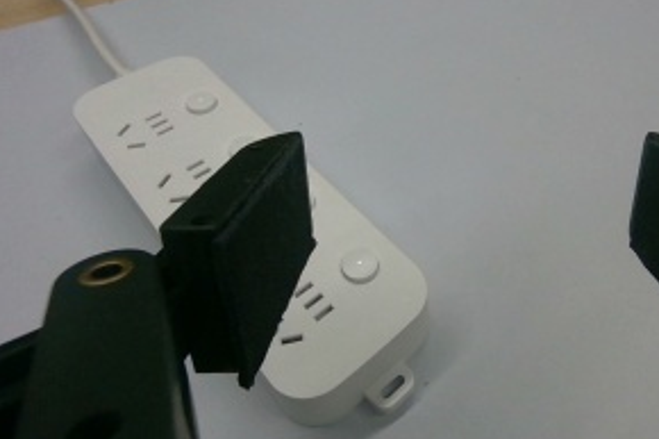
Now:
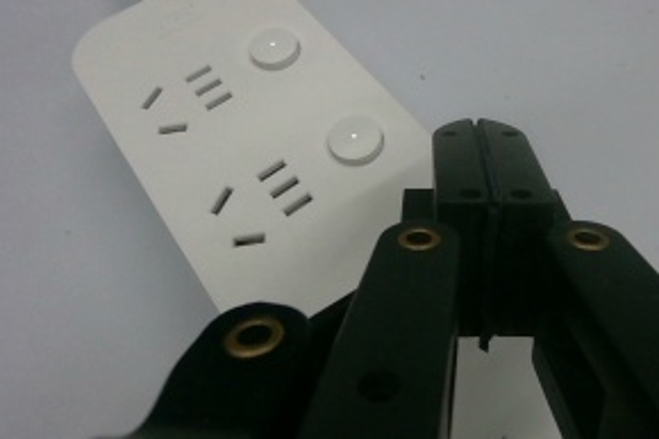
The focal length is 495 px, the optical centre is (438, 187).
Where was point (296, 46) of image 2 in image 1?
[215, 101]
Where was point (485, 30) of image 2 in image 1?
[344, 95]
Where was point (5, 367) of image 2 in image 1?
[16, 294]
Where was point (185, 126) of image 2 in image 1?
[144, 144]
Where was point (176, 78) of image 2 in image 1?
[139, 119]
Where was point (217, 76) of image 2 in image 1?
[164, 117]
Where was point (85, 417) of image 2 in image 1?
hidden
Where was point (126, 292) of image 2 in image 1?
[98, 249]
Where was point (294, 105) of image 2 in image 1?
[211, 132]
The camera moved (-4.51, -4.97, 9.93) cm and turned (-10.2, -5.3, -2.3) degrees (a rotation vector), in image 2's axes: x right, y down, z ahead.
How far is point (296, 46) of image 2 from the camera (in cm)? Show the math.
Match in image 1: (215, 101)
Lens distortion: small
Without the rotation = (215, 101) rotated by (10.2, 5.3, 2.3) degrees = (264, 3)
Shift in y = 3 - 46 = -43 px
Pixels from centre = 3 - 187 = -184 px
Depth = (focal length · move down - pixels from centre · move ahead) / shift = (495 · (-4.97) - (-184) · 9.93) / (-43) = (-2460.15 - (-1827.12)) / (-43) = -633.03 / (-43) = 14.7 cm
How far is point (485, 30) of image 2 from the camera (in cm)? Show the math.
Match in image 1: (344, 95)
Lens distortion: small
Without the rotation = (344, 95) rotated by (10.2, 5.3, 2.3) degrees = (393, -1)
Shift in x = 393 - 485 = -92 px
Pixels from centre = 393 - 438 = -45 px
Depth = (focal length · move right - pixels from centre · move ahead) / shift = (495 · (-4.51) - (-45) · 9.93) / (-92) = (-2232.45 - (-446.85)) / (-92) = -1785.6 / (-92) = 19.4 cm
